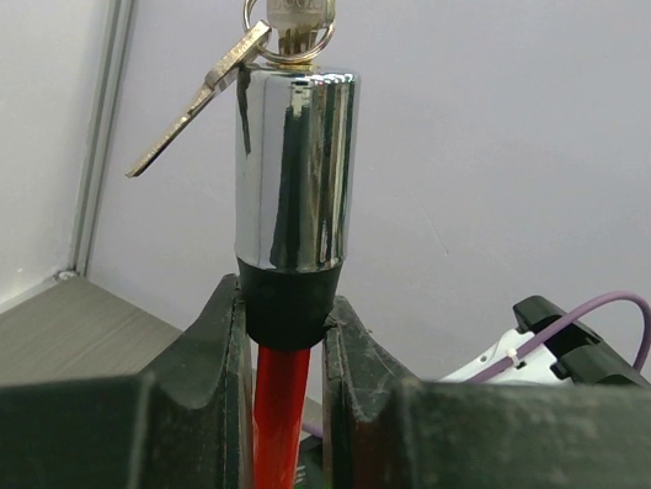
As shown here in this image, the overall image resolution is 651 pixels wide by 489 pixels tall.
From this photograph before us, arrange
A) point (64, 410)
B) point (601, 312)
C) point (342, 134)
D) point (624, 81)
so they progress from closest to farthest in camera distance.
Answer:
point (64, 410), point (342, 134), point (624, 81), point (601, 312)

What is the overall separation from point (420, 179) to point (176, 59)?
41.9 cm

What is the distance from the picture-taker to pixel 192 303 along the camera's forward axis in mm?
949

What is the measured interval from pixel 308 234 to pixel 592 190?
0.698m

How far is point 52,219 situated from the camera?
877 mm

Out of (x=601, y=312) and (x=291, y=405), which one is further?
(x=601, y=312)

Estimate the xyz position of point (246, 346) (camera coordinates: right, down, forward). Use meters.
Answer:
(-0.015, 0.019, 0.099)

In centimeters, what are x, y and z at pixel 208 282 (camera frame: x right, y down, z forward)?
(-20.5, 6.6, 92.5)

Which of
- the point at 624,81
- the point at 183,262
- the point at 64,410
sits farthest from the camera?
the point at 183,262

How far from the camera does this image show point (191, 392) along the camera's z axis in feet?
0.250

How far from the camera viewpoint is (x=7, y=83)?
2.221 feet

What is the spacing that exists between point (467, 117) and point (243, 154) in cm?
66.9

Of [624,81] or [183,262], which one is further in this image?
[183,262]

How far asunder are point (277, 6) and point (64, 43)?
0.772 metres

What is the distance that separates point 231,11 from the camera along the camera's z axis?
0.769 m

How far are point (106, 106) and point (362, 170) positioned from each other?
436 millimetres

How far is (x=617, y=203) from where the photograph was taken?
2.308 ft

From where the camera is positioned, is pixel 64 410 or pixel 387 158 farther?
pixel 387 158

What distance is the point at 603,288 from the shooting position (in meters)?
0.743

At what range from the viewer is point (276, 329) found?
11.7cm

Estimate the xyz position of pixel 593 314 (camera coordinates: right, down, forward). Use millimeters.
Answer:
(370, 97, 747)

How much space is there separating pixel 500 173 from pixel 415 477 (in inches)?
29.23

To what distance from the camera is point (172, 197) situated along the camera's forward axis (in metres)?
0.895
